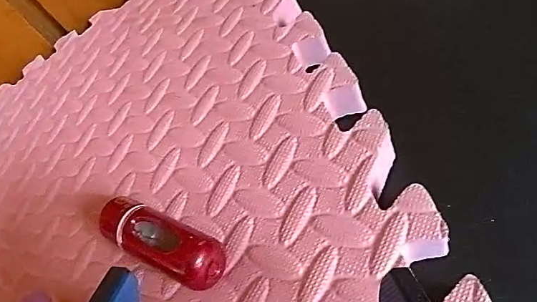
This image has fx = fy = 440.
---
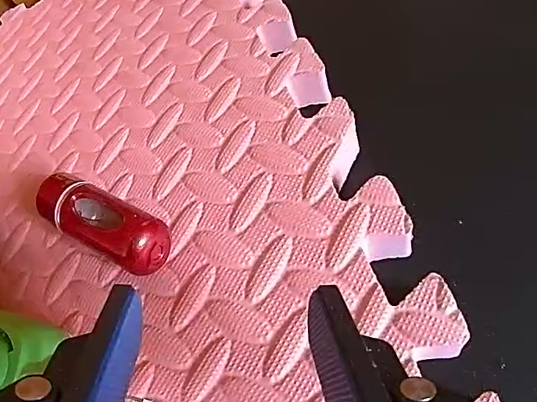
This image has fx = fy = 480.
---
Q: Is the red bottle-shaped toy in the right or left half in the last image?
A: left
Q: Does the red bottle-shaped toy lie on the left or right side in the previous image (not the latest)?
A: left
